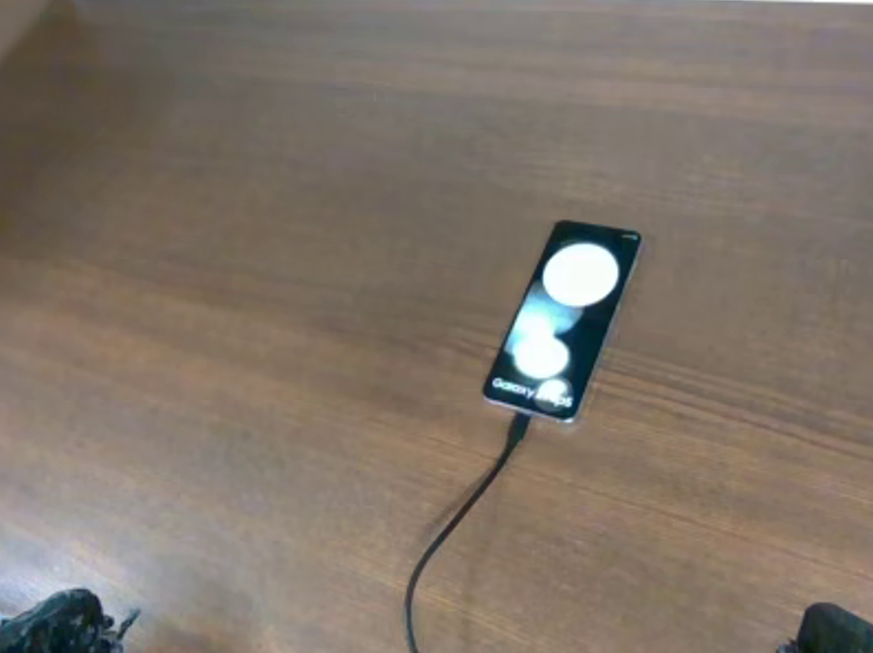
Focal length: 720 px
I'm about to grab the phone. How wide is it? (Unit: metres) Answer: To grasp the phone, the gripper must open about 0.07 m.
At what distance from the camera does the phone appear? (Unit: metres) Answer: From the viewpoint of this photo, the phone is 0.52 m away.
